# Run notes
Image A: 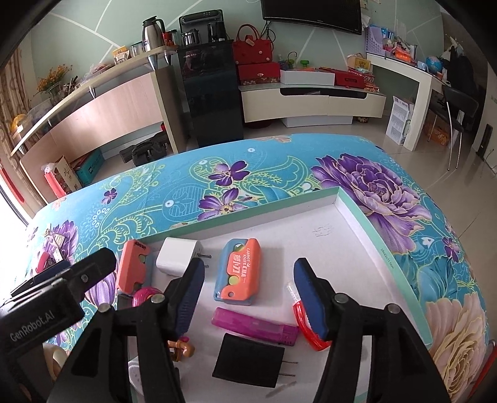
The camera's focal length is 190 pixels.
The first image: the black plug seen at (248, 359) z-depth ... 5 in
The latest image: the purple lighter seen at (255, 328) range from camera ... 6 in
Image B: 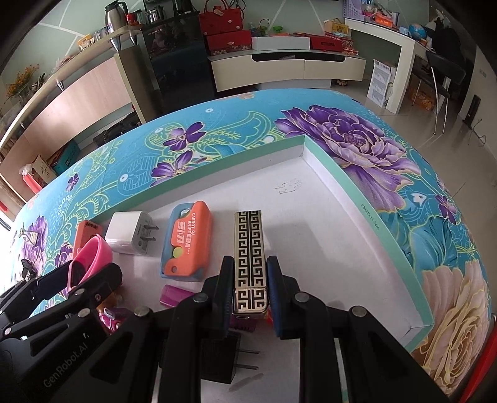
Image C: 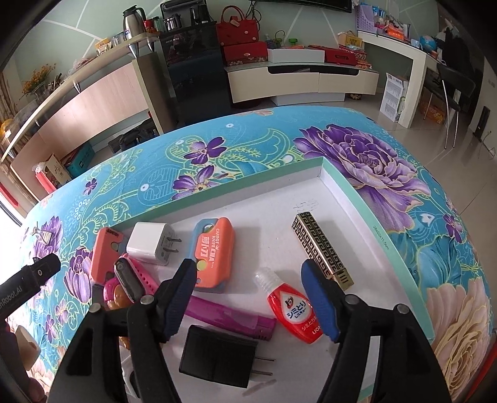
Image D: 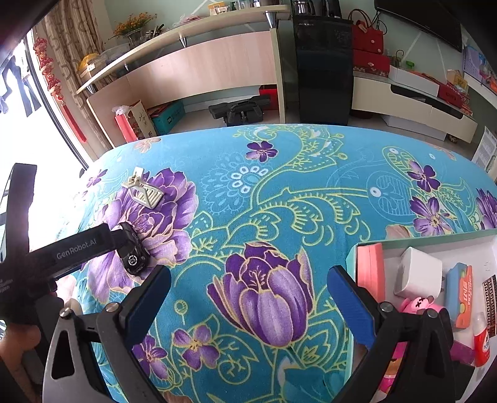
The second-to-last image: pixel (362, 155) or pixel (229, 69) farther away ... pixel (229, 69)
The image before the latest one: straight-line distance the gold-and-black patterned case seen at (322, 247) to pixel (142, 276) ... 7 in
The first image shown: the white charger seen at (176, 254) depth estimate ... 8 in
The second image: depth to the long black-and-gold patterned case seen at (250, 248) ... 5 in
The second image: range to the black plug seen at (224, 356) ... 4 in
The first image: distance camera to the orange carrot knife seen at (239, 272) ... 7 in
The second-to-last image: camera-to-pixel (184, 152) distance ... 11 in
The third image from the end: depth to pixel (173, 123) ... 11 in
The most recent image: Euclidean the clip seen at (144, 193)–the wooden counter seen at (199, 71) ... 51 in
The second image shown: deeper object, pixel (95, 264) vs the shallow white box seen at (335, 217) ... the shallow white box seen at (335, 217)
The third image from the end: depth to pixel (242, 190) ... 8 in
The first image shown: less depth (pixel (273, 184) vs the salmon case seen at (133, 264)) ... the salmon case seen at (133, 264)
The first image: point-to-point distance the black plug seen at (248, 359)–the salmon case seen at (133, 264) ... 6 in
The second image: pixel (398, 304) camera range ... 5 in
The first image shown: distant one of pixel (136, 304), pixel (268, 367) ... pixel (136, 304)
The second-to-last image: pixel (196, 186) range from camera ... 10 in
